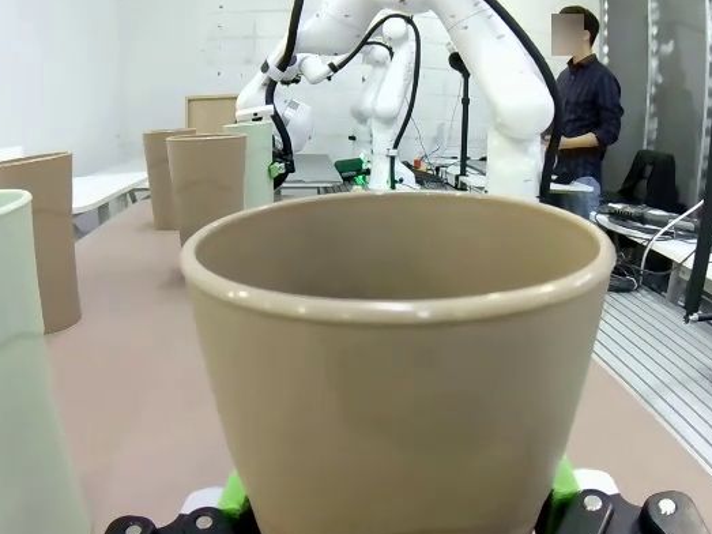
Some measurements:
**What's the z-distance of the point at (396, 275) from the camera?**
It's roughly 11.8cm from the lens.

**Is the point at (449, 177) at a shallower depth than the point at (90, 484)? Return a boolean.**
False

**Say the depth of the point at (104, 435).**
26.9cm or so.

